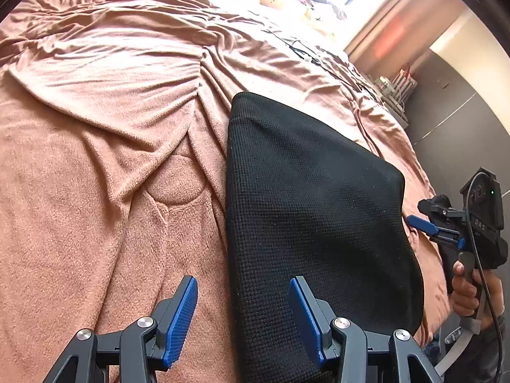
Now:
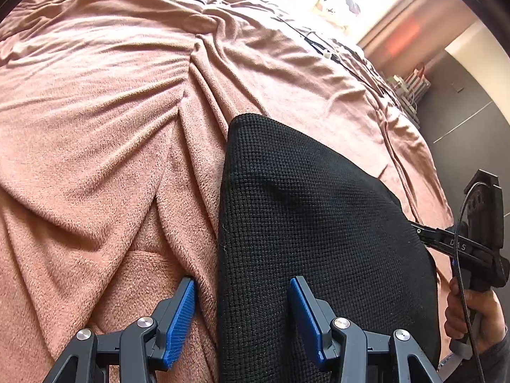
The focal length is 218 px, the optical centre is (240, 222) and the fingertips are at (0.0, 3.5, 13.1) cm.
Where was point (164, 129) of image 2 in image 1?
[189, 102]
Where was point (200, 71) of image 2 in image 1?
[208, 71]
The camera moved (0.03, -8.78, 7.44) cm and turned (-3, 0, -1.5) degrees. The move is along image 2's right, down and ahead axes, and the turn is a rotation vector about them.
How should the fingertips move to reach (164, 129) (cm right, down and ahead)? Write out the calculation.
Match in image 1: (189, 102)
Lens distortion: too large to triangulate
Depth ≈ 14.7 cm
Right of the camera ≈ -5.7 cm
Down from the camera ≈ -7.1 cm
Offset = (right, down, depth) − fingertips = (-5.7, -7.1, 14.7) − (0.0, 3.5, 13.1) = (-5.7, -10.6, 1.6) cm
Would closing now pinch that exact spot? no
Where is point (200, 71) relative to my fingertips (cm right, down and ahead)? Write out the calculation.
Match in image 1: (208, 71)
Lens distortion: too large to triangulate
Depth ≈ 19.0 cm
Right of the camera ≈ -4.3 cm
Down from the camera ≈ -16.3 cm
Offset = (right, down, depth) − fingertips = (-4.3, -16.3, 19.0) − (0.0, 3.5, 13.1) = (-4.3, -19.8, 5.9) cm
Would closing now pinch that exact spot? no
